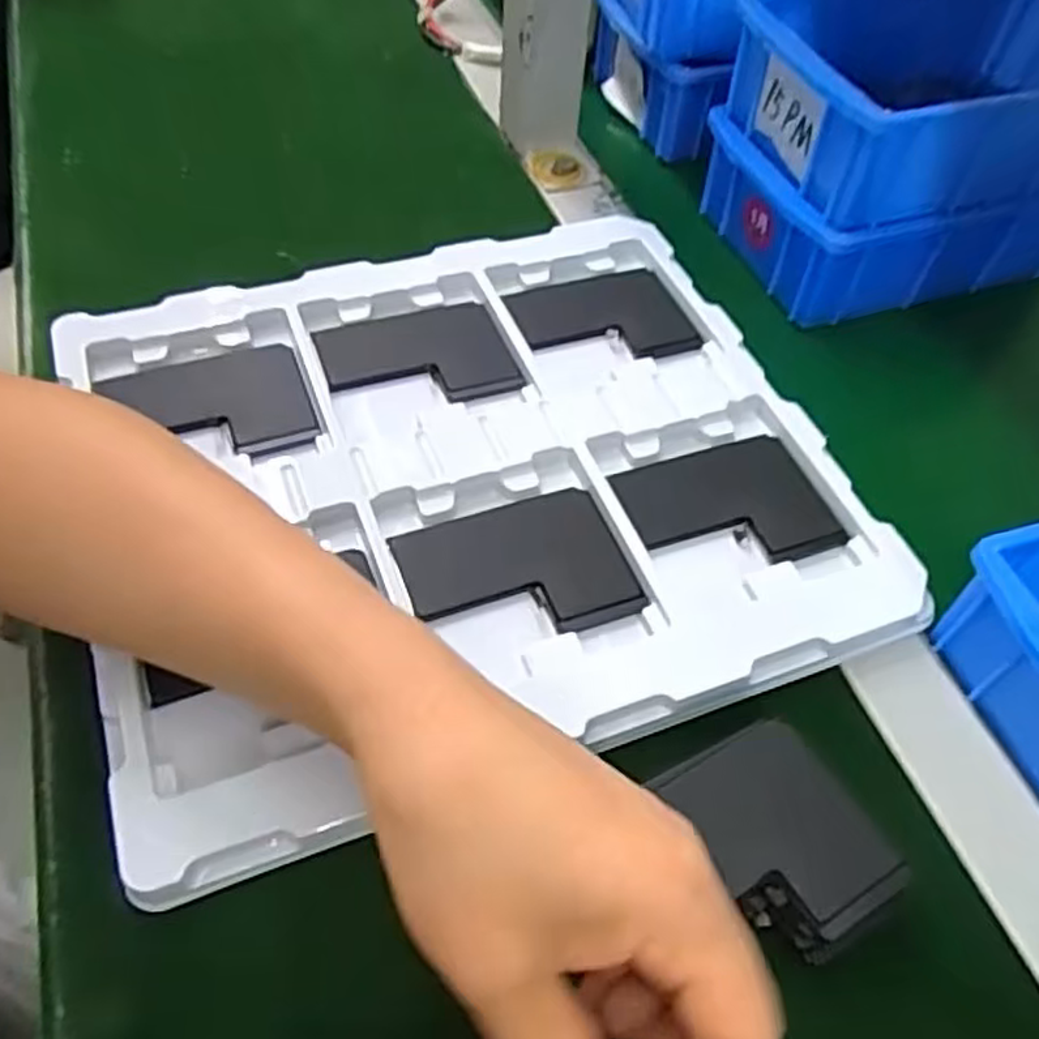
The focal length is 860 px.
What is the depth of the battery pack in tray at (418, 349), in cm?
43.0
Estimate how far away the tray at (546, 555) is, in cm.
38.9
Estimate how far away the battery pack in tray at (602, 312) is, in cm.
45.9
